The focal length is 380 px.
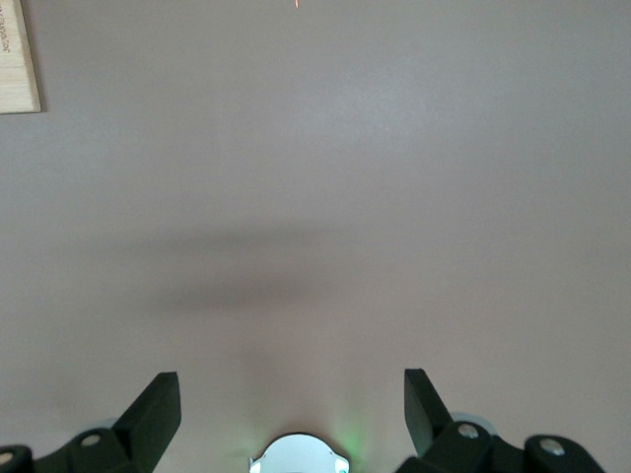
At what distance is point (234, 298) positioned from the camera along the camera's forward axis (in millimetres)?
670

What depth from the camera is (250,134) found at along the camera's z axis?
61.1 centimetres

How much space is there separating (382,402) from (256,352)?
0.251 metres

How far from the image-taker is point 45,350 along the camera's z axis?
69.8 cm

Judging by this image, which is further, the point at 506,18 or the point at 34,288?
the point at 34,288

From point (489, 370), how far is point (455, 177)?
0.356 m

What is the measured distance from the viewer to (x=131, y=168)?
0.626 m

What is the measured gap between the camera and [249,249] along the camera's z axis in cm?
65.1

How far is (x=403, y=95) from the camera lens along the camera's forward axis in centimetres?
59.4

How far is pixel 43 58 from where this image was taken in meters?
0.593

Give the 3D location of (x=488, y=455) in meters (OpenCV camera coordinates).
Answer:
(0.043, 0.055, 0.096)

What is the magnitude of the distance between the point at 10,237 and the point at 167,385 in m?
0.704

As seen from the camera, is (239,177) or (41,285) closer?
(239,177)

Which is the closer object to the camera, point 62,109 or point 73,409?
point 62,109

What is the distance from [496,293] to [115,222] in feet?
2.180

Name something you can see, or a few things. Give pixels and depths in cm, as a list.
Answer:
- cutting board [17,59]: 58.5 cm

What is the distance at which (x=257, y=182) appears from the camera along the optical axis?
62.7 cm

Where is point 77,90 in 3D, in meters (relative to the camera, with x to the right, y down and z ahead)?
(-0.384, -0.236, 0.602)
